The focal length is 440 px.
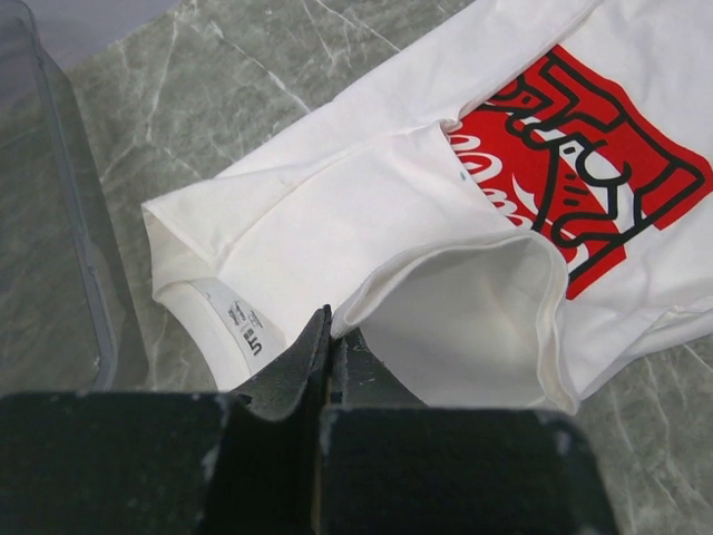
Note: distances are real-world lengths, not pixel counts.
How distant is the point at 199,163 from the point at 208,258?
0.358 ft

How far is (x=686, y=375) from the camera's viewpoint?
300 mm

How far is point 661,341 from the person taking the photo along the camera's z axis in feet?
1.011

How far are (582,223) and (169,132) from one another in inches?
15.58

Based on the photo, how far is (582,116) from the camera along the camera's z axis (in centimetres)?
37.1

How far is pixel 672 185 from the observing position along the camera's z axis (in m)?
0.339

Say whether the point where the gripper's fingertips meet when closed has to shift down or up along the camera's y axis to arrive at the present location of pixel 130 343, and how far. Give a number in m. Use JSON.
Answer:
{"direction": "down", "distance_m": 0.040}

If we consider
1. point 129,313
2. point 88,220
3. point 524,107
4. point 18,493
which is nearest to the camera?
point 18,493

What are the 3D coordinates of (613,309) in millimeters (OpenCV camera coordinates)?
(190, 29, 318)

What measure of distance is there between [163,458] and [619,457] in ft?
1.122

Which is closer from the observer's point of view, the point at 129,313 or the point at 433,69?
the point at 129,313

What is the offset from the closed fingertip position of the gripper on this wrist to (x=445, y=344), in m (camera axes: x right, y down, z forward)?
(0.043, 0.013, 0.030)

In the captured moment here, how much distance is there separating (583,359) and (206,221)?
0.320 metres

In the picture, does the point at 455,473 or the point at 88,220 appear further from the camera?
the point at 88,220

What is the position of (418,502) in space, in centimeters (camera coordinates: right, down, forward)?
(0.4, 1.6, 2.9)

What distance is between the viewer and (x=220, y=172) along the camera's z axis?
1.372ft

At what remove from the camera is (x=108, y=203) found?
0.427m

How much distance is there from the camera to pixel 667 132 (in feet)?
1.160

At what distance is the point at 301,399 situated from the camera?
0.075 m

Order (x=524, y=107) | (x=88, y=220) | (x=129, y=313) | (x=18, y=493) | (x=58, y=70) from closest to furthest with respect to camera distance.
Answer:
(x=18, y=493)
(x=88, y=220)
(x=129, y=313)
(x=524, y=107)
(x=58, y=70)

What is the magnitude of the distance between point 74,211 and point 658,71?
489 millimetres

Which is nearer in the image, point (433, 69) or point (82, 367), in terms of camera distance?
point (82, 367)

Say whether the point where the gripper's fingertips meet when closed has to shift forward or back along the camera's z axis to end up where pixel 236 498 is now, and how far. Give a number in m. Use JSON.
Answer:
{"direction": "back", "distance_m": 0.109}

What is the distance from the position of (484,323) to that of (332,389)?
4.47 inches

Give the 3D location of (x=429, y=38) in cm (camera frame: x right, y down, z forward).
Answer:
(7.2, -22.5, 41.9)

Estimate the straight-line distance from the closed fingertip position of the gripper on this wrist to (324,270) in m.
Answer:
0.216

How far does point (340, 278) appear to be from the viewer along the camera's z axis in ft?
1.179
